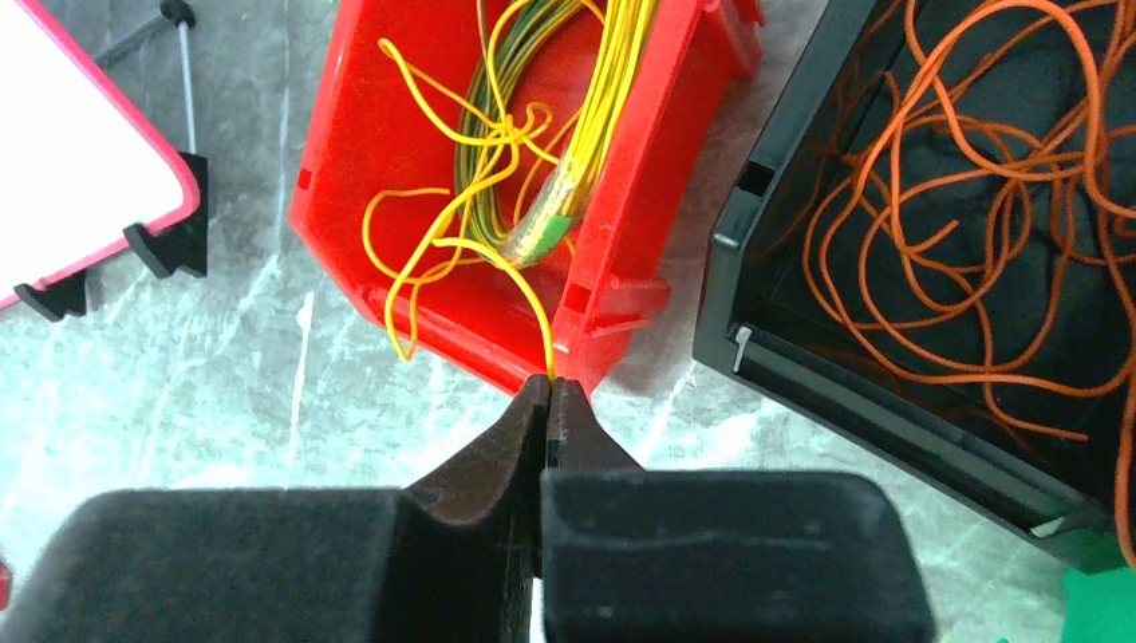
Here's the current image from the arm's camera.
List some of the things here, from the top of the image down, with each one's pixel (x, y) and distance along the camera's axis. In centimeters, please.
1. red plastic bin: [367, 134], 20.9 cm
2. white board: [79, 165], 28.5 cm
3. orange wire: [1084, 221], 16.9 cm
4. black plastic bin: [760, 324], 17.6 cm

